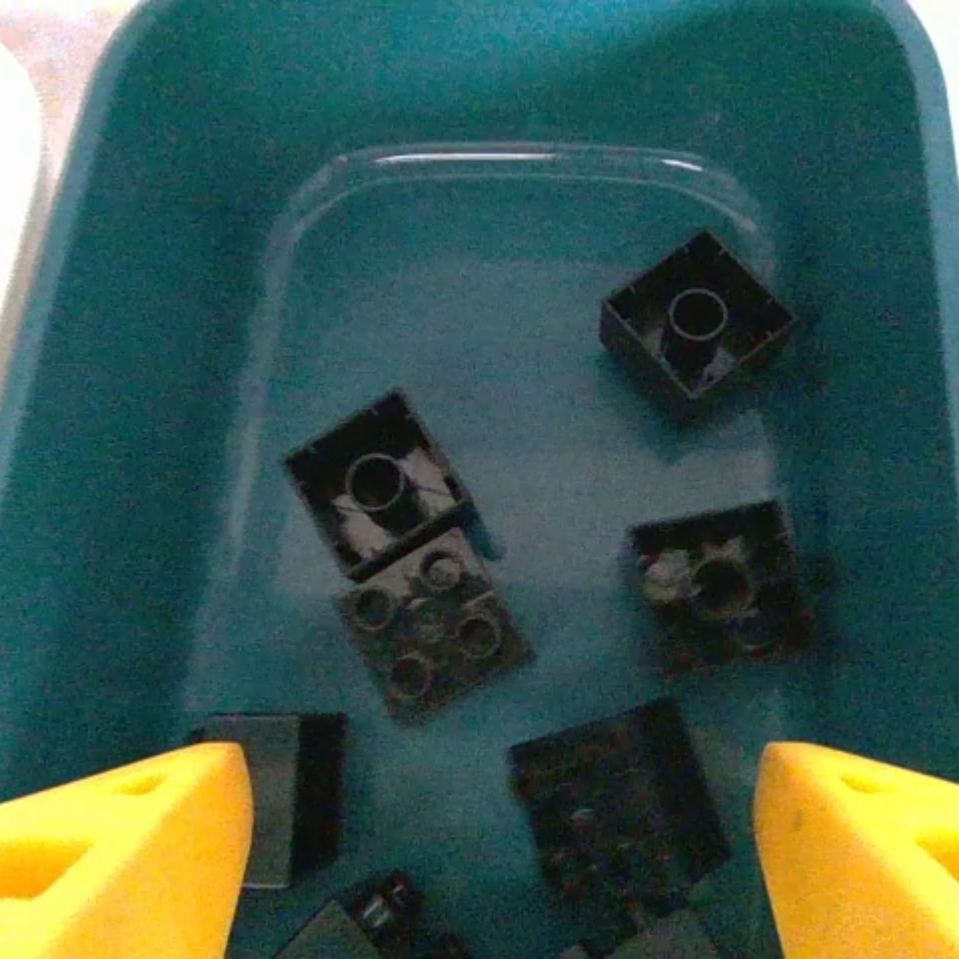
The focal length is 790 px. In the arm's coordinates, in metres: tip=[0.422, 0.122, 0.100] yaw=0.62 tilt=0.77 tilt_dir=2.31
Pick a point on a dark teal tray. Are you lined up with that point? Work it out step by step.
Dark teal tray: pixel (100, 302)
Going straight down, the gripper lands at: (540, 767)
Gap right in the image ≈ -0.085 m
Gap up in the image ≈ 0.090 m
Image right, in the arm's axes = (cos(yaw), sin(yaw)) = (cos(0.62), sin(0.62)) = (0.814, 0.581)
Image up, in the arm's axes = (-sin(yaw), cos(yaw)) = (-0.581, 0.814)
Move = gap right × image right + gap up × image up = -0.085 × (0.814, 0.581) + 0.090 × (-0.581, 0.814) = (-0.121, 0.024) m
Goal = tip + move = (0.422, 0.122) + (-0.121, 0.024) = (0.301, 0.146) m
Distance to move = √((-0.121)² + 0.024²) = 0.123 m
Lined up (within 0.02 m)? 0.123 ≥ 0.02, so no
